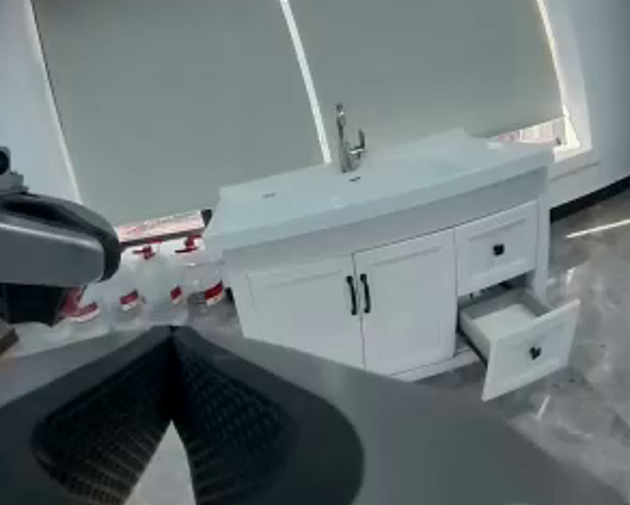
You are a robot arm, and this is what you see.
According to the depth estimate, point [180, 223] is 2.13 meters from the camera.
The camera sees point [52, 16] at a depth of 1.35 meters.
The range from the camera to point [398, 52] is 1.88 meters.
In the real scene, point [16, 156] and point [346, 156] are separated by 2.21 meters, point to point.
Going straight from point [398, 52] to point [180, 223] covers 1.83 meters.
